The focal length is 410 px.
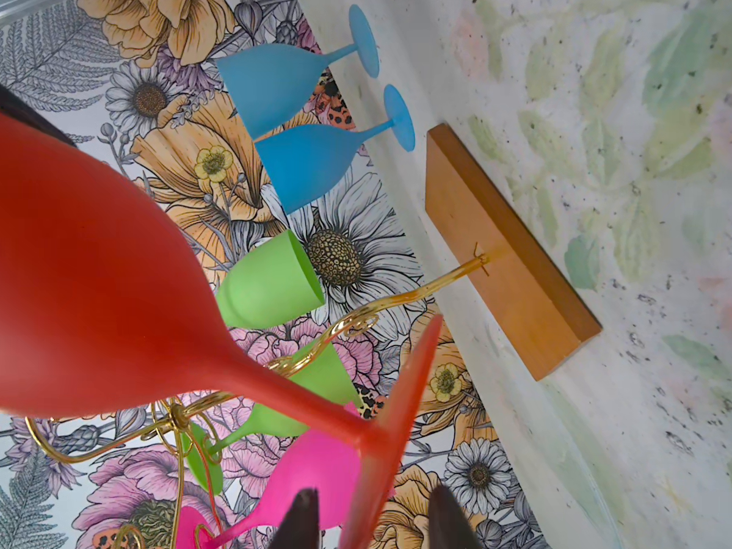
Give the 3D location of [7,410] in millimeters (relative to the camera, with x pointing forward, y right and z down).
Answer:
(111, -95, 34)

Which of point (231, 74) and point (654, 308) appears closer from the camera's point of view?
point (654, 308)

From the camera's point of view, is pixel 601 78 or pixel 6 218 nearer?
pixel 6 218

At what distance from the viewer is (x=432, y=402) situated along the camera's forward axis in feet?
2.414

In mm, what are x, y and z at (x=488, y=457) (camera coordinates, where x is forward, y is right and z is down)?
(742, 223, 310)

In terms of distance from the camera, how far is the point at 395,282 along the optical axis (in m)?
0.734

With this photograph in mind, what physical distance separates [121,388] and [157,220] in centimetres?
4.5

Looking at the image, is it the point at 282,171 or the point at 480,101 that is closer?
the point at 480,101

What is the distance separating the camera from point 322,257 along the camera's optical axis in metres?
0.724

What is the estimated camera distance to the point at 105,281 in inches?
4.24

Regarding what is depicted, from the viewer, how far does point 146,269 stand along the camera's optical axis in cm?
11.4

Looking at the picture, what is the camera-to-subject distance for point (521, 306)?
0.346 m

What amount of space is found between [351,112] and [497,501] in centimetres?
69.4

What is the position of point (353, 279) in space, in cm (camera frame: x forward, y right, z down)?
(72.8, -2.3, 0.8)

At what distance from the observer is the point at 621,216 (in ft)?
0.738

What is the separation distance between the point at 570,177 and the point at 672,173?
0.227ft

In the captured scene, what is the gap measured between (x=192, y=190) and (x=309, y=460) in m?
0.531

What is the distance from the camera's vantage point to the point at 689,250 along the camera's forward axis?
19.4 cm

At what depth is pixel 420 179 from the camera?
51.0 cm

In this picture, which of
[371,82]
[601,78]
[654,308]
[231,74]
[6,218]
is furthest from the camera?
[371,82]

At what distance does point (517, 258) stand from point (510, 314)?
7.4 cm

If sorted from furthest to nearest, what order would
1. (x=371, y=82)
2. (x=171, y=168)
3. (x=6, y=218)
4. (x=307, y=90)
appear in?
(x=171, y=168)
(x=371, y=82)
(x=307, y=90)
(x=6, y=218)

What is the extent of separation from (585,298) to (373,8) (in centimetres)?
33.5
